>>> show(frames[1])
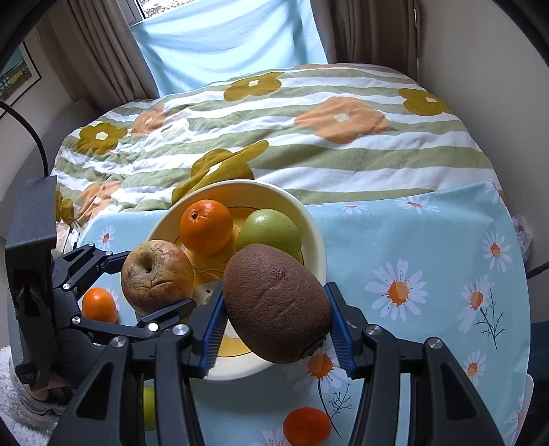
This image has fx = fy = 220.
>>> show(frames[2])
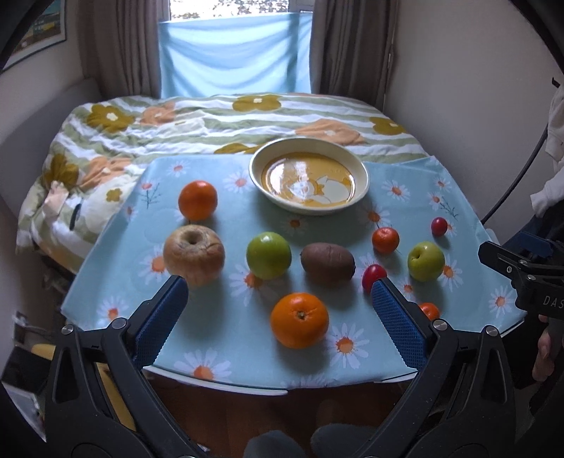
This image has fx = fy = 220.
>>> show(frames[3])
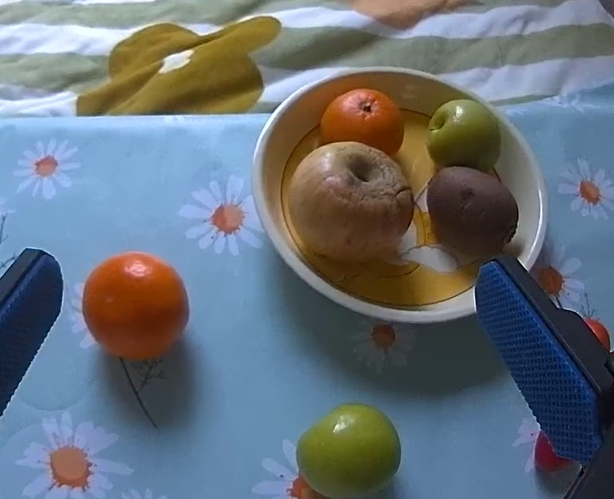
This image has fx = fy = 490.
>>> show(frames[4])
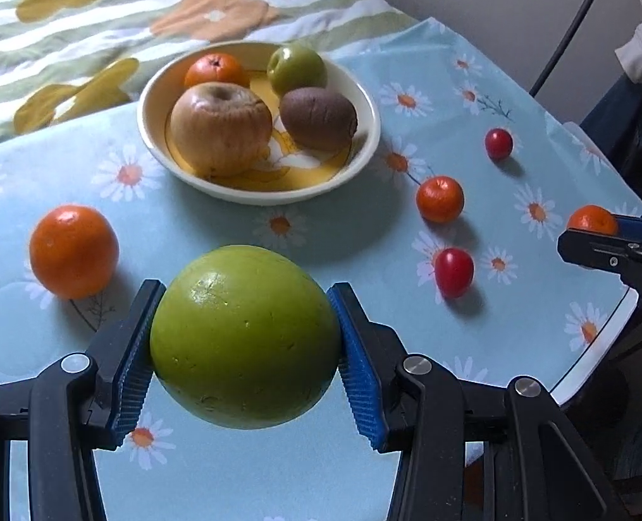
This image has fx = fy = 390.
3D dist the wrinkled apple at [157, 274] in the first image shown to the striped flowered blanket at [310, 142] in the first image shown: 19.6 inches
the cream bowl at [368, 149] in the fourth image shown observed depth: 11.3 inches
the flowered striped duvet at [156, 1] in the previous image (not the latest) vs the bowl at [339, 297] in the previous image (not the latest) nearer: the bowl
